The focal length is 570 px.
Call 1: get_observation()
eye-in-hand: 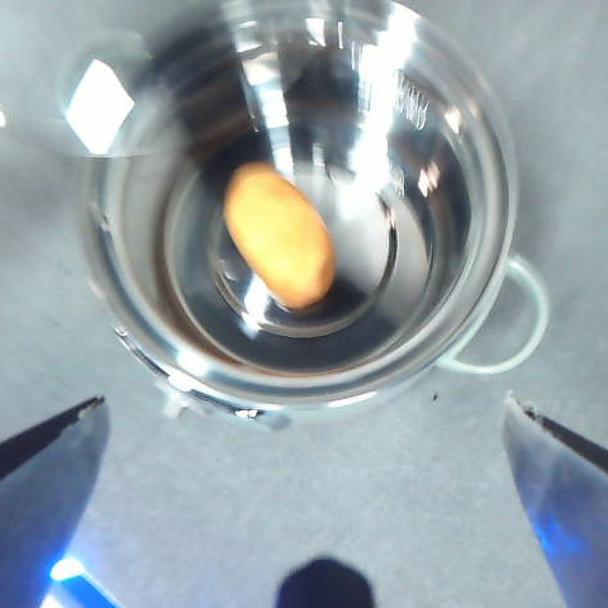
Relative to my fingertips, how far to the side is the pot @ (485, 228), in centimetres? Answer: right 9.4
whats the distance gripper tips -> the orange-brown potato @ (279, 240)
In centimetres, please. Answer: 21.6
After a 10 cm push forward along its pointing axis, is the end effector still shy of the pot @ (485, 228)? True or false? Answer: True
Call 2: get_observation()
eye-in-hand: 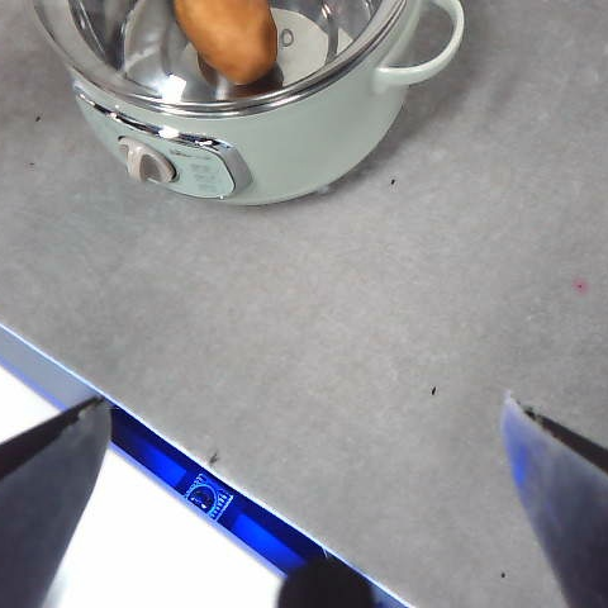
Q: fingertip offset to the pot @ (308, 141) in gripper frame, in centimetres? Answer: left 0.5, up 3.7, forward 25.8
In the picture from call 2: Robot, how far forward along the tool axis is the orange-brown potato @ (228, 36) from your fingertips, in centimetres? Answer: 29.4
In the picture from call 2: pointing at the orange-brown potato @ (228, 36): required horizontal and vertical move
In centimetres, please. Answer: left 5.7, up 9.9
